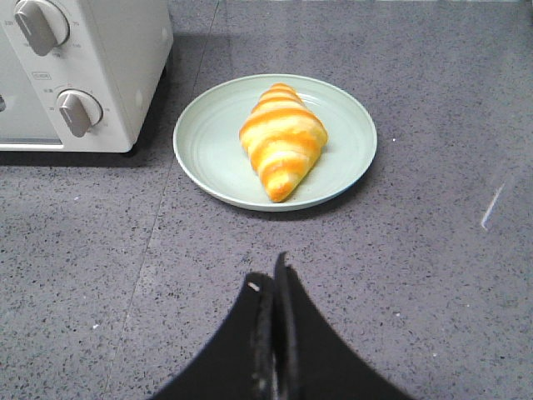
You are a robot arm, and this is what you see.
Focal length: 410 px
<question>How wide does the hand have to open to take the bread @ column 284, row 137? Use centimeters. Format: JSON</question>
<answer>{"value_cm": 7.4}</answer>
